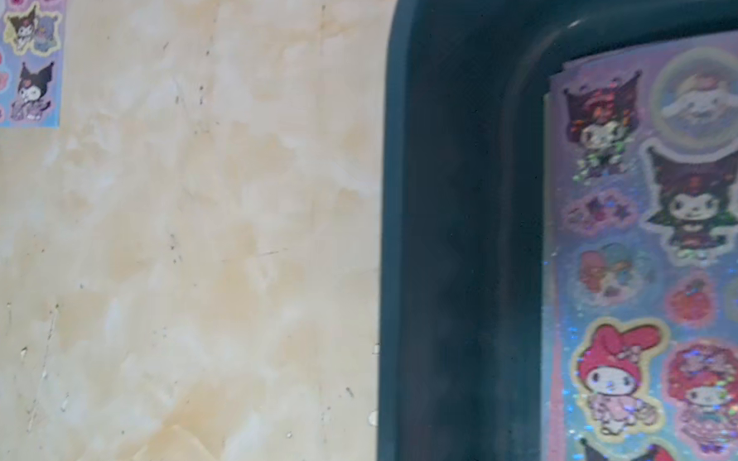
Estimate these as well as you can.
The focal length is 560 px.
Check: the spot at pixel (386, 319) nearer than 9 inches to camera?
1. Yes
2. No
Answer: 1
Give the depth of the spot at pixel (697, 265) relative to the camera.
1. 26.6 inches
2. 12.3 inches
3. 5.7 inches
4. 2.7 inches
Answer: 3
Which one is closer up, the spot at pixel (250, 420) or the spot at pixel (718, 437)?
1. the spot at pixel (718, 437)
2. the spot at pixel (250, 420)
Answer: 1
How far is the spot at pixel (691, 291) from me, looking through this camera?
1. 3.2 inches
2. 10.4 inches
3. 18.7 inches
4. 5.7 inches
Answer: 4
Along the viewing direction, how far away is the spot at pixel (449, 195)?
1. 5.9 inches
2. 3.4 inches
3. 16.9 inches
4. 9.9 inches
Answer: 1
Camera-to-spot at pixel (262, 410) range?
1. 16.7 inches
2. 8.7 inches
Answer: 2
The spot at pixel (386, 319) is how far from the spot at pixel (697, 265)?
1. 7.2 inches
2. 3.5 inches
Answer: 2
